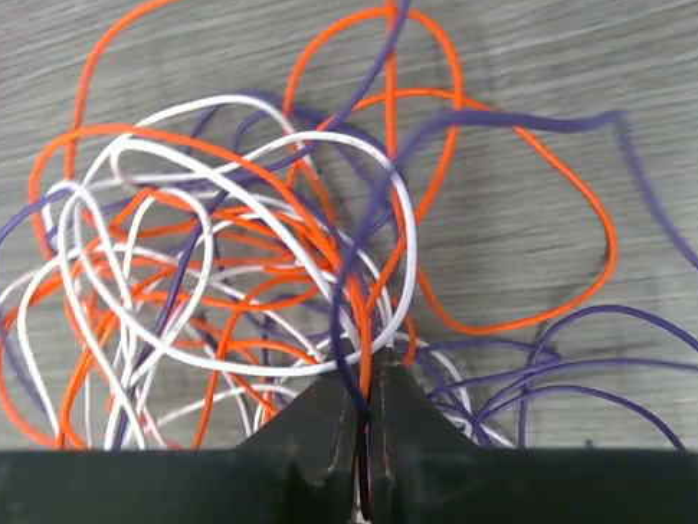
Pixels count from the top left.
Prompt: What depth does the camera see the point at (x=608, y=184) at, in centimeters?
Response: about 15.1 cm

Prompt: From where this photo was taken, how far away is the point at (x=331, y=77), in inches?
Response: about 6.7 in

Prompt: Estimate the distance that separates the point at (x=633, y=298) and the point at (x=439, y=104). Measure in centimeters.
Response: about 7.7 cm

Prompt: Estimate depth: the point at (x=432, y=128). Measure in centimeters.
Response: about 16.0 cm

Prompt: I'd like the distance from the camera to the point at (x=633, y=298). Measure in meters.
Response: about 0.153 m

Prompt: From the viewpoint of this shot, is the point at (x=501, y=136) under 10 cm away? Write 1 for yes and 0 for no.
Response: 0

